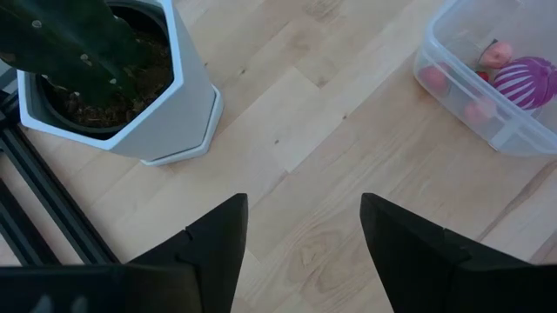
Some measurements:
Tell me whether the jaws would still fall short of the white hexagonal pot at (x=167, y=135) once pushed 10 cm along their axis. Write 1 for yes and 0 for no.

1

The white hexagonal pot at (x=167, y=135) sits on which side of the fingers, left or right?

left

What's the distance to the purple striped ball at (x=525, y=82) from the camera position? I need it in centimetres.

~28.1 cm

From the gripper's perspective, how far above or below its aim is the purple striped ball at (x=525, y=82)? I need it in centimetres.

3.2 cm up

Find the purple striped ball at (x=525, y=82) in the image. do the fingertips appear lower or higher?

lower

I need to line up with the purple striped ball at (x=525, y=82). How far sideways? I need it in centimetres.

23.6 cm right

